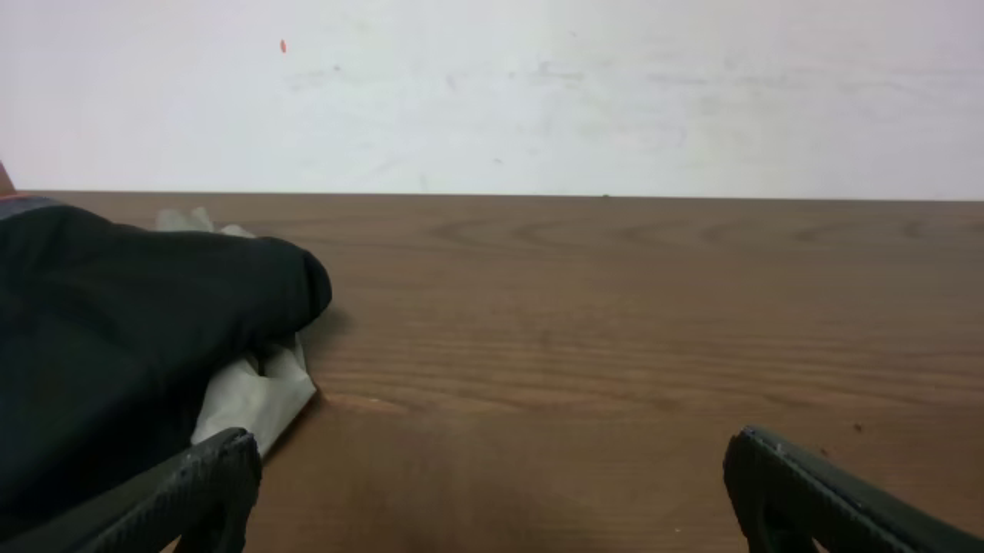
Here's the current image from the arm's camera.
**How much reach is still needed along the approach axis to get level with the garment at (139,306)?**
14.5 cm

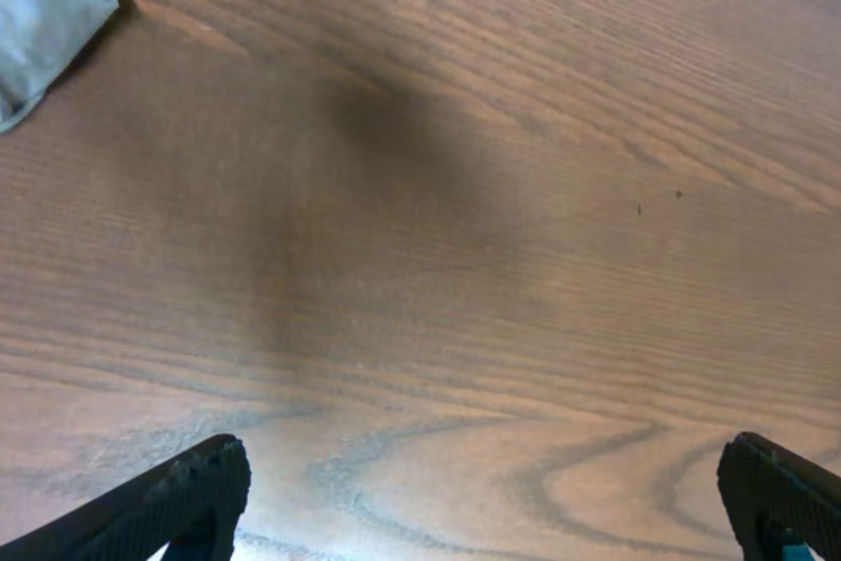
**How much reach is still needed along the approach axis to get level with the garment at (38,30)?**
15.8 cm

